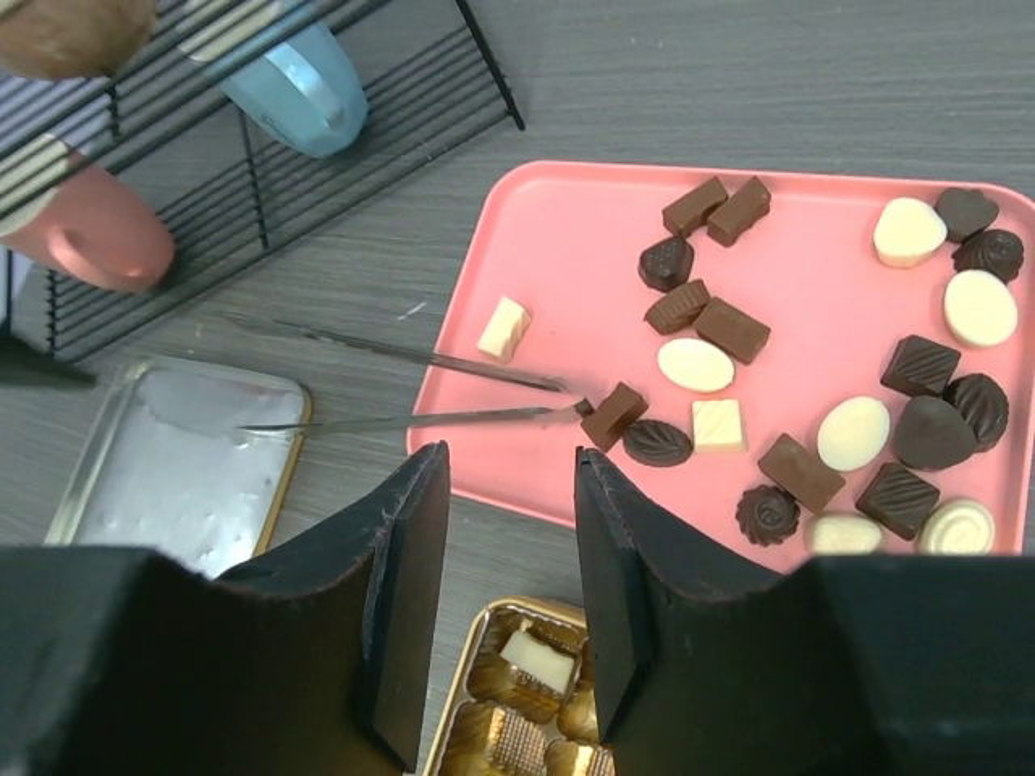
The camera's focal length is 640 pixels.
To place the pink tray at x=561, y=233 at the brown chocolate block at x=788, y=464, which direction across the image would it travel, left or right?
A: right
B: left
A
in this photo, which way does the silver tray at x=167, y=477 have to slide to end up at the pink tray at x=561, y=233: right or left?
A: left
B: right
B
Which way does the brown chocolate block at x=788, y=464 need to move relative to the camera to reach the silver tray at x=167, y=477, farther or closer?
A: closer
B: farther
B
Do you think the brown chocolate block at x=788, y=464 is too wide for the gripper fingers if they open to 1 cm?
A: No
B: Yes
B
